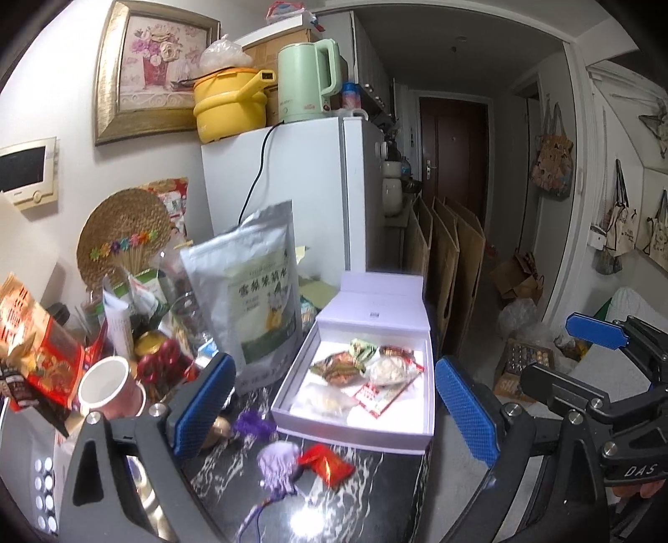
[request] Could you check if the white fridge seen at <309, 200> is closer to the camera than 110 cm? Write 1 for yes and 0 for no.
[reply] 1
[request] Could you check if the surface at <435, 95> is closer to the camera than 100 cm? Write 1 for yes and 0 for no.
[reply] 0
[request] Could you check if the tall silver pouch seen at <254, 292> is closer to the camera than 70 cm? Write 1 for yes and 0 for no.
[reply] 1
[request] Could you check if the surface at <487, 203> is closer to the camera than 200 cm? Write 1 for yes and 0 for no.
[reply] 0
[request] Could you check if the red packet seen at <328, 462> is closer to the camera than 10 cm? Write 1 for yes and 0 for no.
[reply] 0
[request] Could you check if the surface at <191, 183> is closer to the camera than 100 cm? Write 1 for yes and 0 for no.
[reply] 1
